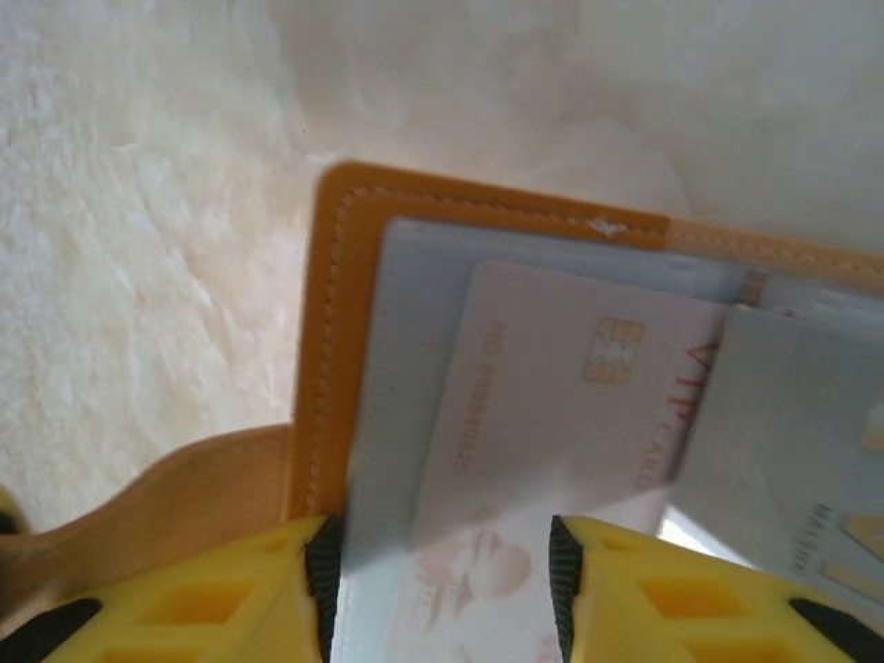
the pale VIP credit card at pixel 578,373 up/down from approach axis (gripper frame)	up by 1.1 in
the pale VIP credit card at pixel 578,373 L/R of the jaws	right
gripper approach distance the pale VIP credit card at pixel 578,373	0.3 in
